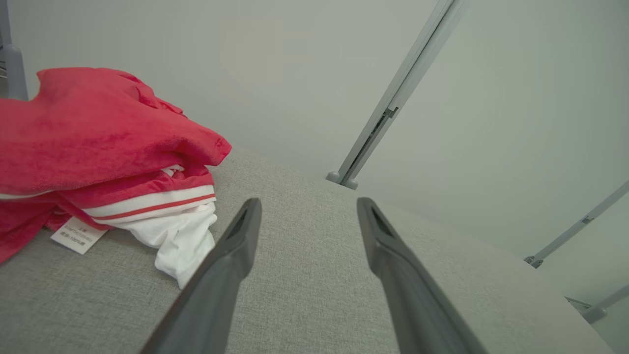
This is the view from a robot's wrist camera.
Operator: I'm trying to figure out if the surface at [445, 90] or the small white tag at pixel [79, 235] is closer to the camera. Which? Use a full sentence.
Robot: In this photo, of the surface at [445, 90] and the small white tag at pixel [79, 235], the one closer to the camera is the small white tag at pixel [79, 235].
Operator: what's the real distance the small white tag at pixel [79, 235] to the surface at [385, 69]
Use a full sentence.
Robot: Taking depth into account, the small white tag at pixel [79, 235] and the surface at [385, 69] are 69.6 cm apart.
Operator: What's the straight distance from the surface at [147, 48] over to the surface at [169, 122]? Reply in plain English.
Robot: Straight-line distance, the surface at [147, 48] to the surface at [169, 122]: 58.6 cm.
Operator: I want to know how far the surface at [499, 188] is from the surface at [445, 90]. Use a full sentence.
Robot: A straight line from the surface at [499, 188] to the surface at [445, 90] would be 44.8 cm long.
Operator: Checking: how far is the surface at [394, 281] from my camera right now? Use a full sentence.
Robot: The surface at [394, 281] sits 6.9 cm from the camera.
